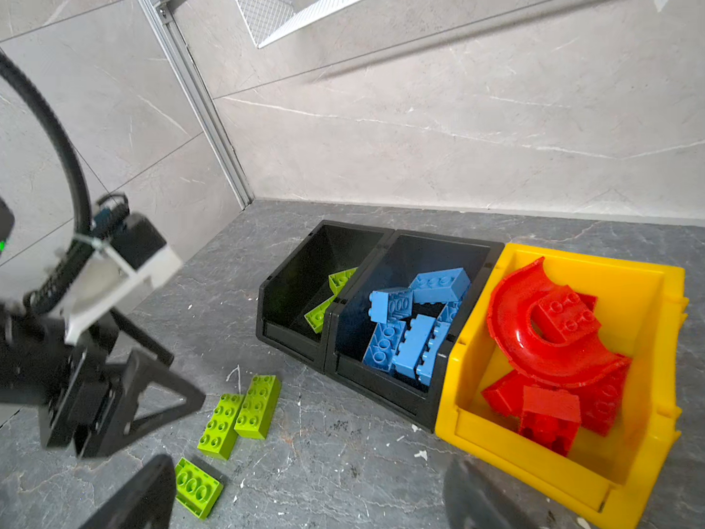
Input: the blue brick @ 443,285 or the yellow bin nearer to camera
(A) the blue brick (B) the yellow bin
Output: (B) the yellow bin
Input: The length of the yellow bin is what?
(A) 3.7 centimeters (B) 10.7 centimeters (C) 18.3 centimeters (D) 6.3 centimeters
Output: (C) 18.3 centimeters
